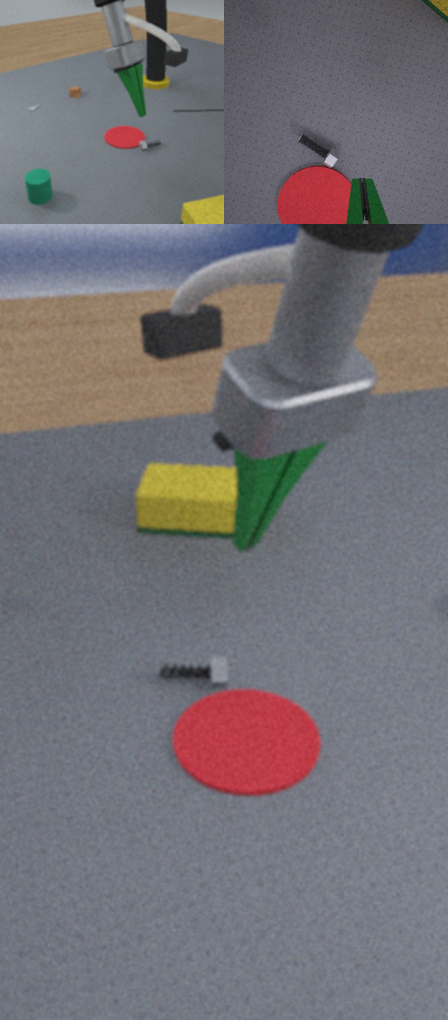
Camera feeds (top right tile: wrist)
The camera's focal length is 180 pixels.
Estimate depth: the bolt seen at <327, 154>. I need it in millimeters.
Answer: 198 mm.
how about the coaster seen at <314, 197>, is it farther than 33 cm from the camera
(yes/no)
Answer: No.
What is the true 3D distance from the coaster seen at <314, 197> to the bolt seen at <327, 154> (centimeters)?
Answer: 5.8 cm.
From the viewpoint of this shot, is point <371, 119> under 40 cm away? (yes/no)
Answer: Yes.
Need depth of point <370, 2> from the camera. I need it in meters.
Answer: 0.203 m.
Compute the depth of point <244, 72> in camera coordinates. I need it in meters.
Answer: 0.211 m.
